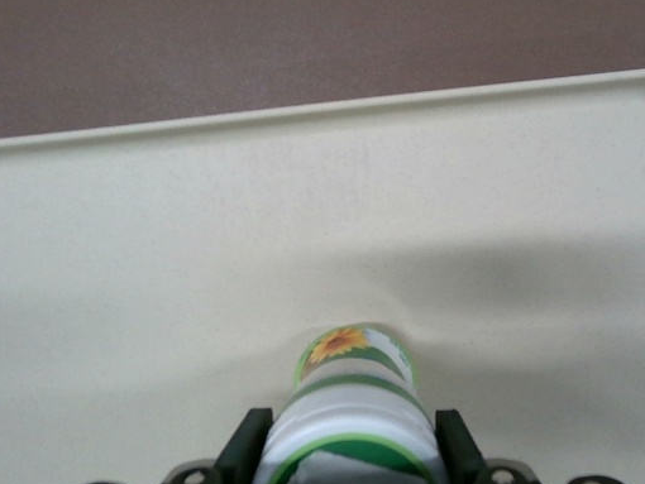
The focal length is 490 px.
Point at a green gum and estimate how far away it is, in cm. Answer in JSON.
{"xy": [349, 460], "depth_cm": 12.4}
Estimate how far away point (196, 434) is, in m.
0.22
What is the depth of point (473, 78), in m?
0.20
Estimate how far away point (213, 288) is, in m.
0.21
